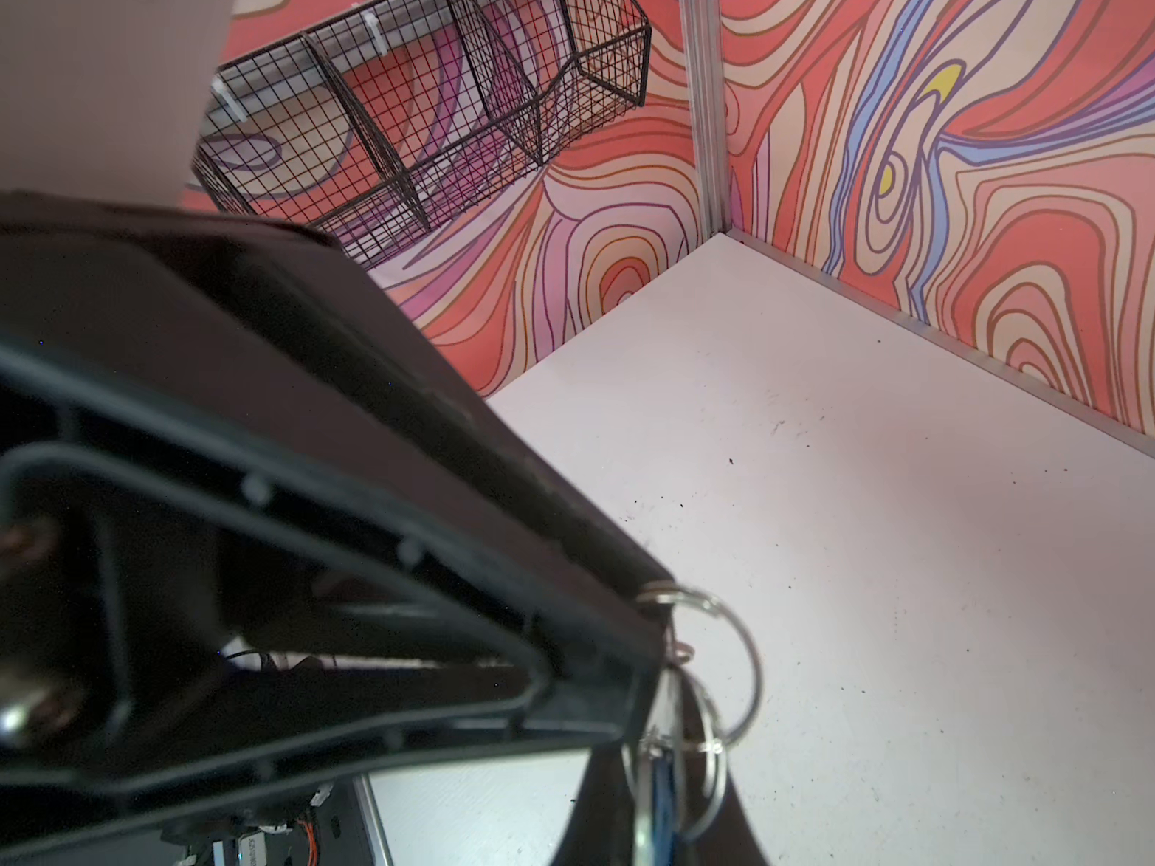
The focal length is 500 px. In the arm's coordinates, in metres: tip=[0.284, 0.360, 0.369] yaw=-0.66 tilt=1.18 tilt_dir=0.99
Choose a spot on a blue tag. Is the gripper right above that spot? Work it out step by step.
Blue tag: pixel (662, 800)
Where the gripper would land: (729, 828)
Offset right in the picture ≈ 0.007 m, after correcting for the viewing angle (in raw pixels, the point is left of the landing spot)
Offset up in the picture ≈ -0.016 m, after correcting for the viewing angle (in raw pixels, the point is above the landing spot)
Picture right, in the arm's axes = (cos(yaw), sin(yaw)) = (cos(-0.66), sin(-0.66)) = (0.790, -0.613)
Picture up, in the arm's axes = (-sin(yaw), cos(yaw)) = (0.613, 0.790)
Move = offset right × picture right + offset up × picture up = 0.007 × (0.790, -0.613) + (-0.016) × (0.613, 0.790) = (-0.004, -0.017) m
Target = tip + move = (0.284, 0.360) + (-0.004, -0.017) = (0.280, 0.343) m
Distance to move = √((-0.004)² + (-0.017)²) = 0.017 m
Lined up (within 0.02 m)? 0.017 < 0.02, so yes
